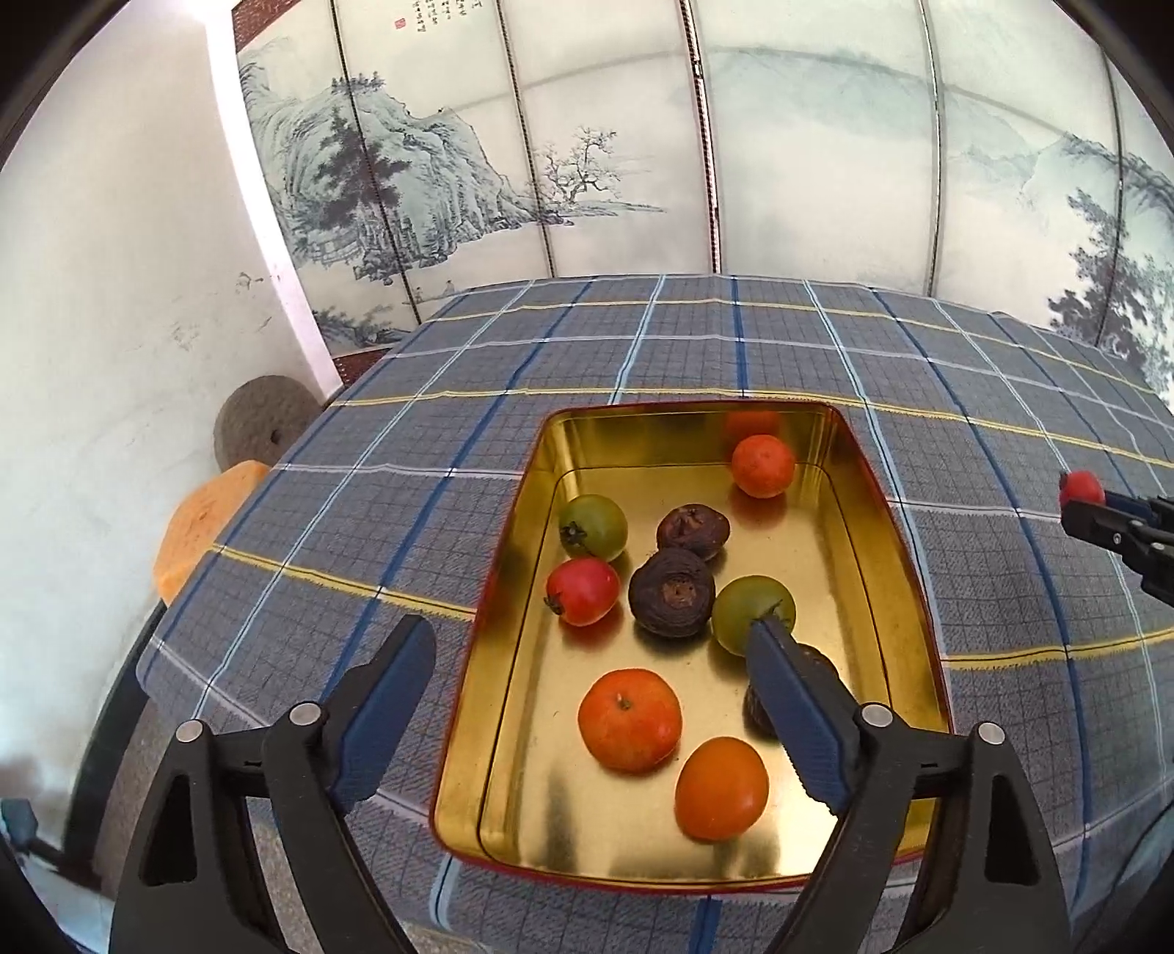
**Question:** Determine the physical width of the red tomato seen at (585,584).
1. 1.8 cm
2. 3.3 cm
**Answer:** 2

**Question:** Please report the distance between the lens and the green tomato seen at (593,525).
1. 10.3 cm
2. 4.8 cm
3. 2.3 cm
4. 21.9 cm
**Answer:** 4

**Question:** Please compute the straight-line distance between the orange cushion seen at (221,498) and the green tomato seen at (593,525).
1. 84.4 cm
2. 138.2 cm
3. 31.4 cm
4. 51.5 cm
**Answer:** 1

**Question:** How far into the scene is the gold tin tray seen at (523,800), counting from the camera?
1. 152.3 cm
2. 33.3 cm
3. 15.6 cm
4. 71.2 cm
**Answer:** 3

